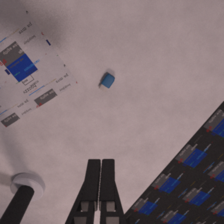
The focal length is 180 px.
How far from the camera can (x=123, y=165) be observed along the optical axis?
18.31 inches

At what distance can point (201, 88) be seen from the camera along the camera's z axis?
37.5cm

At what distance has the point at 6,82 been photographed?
1.225 ft

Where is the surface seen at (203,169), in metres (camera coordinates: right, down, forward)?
(0.863, 0.543, 1.661)

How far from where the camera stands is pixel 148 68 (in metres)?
0.358

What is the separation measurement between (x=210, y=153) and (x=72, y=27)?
165.5 centimetres

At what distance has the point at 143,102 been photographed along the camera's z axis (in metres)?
0.390

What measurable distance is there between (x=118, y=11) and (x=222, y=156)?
171.7cm

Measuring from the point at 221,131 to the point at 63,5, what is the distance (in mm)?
1582

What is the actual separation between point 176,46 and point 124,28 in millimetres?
105

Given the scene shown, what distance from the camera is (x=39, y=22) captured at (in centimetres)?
32.5

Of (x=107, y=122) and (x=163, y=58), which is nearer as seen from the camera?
(x=163, y=58)

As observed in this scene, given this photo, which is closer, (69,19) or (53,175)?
(69,19)

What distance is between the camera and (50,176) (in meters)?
0.485

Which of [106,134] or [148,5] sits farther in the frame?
[106,134]

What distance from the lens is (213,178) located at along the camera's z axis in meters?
1.704

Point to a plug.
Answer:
(106, 82)

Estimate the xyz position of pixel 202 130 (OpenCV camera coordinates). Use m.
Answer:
(0.757, 0.156, 1.481)
